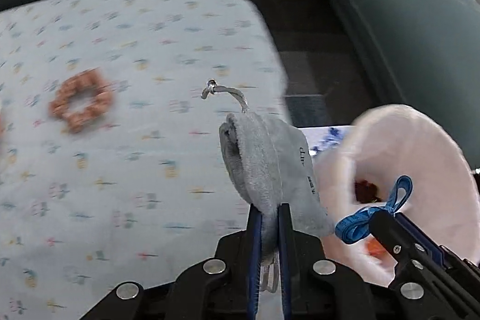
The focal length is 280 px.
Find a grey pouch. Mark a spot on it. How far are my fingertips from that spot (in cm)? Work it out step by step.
Where the fingertips would meet: pixel (269, 212), depth ≈ 13.1 cm
Grey pouch: pixel (268, 161), depth ≈ 13.4 cm
Forward = object depth − fingertip depth = 13.4 − 13.1 = 0.3 cm
Right of the fingertips ≈ 0.0 cm
Down from the fingertips ≈ -2.4 cm
Total distance = √(forward² + right² + down²) = √(0.3² + 0.0² + (-2.4)²) = 2.4 cm
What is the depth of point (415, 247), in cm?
13.1
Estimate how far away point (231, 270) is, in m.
0.077
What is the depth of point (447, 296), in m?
0.088
